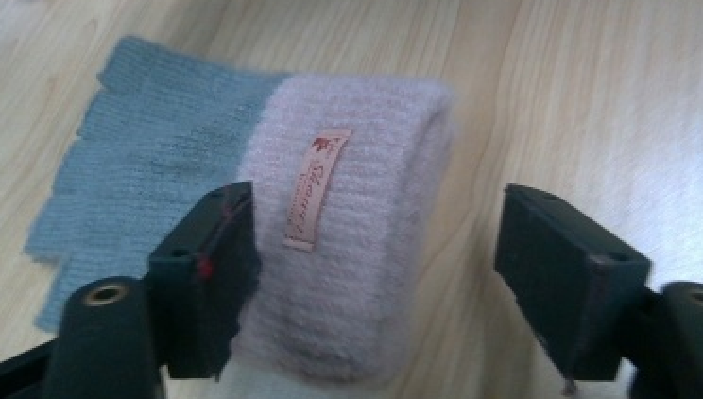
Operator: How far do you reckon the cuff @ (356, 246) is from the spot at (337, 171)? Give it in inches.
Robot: about 0.9 in
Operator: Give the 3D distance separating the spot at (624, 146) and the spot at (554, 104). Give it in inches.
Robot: about 0.9 in
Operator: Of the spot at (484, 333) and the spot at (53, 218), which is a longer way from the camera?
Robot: the spot at (53, 218)
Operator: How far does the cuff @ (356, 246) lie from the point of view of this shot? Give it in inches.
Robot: about 4.5 in
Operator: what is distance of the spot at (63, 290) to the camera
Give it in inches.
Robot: about 5.7 in
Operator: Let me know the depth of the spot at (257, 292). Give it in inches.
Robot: about 4.1 in
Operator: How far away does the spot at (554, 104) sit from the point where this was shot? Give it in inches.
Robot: about 5.1 in
